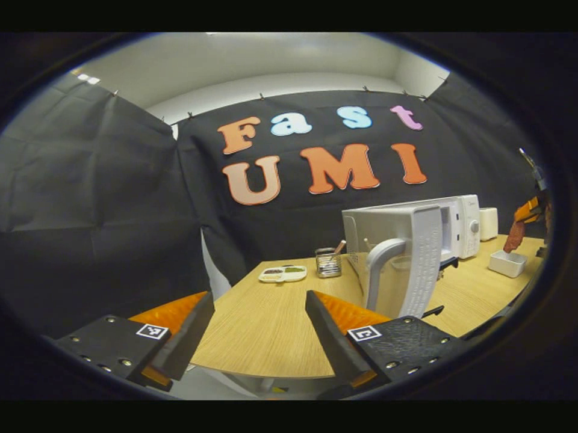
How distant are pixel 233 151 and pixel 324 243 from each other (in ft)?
2.662

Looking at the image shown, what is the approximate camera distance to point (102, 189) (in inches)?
18.82

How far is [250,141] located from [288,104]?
420 millimetres

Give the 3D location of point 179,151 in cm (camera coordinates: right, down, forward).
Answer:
(-78.2, -56.1, 117.4)

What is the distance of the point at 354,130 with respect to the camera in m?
0.980

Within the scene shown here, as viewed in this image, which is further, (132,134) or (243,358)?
(132,134)

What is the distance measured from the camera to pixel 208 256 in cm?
106.0

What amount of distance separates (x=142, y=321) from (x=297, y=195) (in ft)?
3.142

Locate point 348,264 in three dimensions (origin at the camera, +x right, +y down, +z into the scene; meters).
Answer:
(0.231, 0.202, 0.690)

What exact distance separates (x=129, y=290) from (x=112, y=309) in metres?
0.126

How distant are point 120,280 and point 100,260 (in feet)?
0.405

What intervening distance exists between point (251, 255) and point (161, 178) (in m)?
0.740

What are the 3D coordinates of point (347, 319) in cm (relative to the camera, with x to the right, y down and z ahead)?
(3.9, 7.0, 9.9)

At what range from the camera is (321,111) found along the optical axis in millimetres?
1037

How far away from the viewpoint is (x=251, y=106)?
118.9 cm

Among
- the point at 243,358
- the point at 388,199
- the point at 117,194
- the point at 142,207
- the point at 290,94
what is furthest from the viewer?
the point at 290,94

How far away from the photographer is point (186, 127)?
123.1 centimetres

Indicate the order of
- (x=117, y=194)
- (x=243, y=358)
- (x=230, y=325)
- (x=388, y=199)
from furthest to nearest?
(x=388, y=199) → (x=117, y=194) → (x=230, y=325) → (x=243, y=358)

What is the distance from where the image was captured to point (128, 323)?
56 millimetres

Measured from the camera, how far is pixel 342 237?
1.004 metres

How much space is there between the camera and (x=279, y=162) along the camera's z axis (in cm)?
101.0

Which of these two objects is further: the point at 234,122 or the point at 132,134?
the point at 234,122
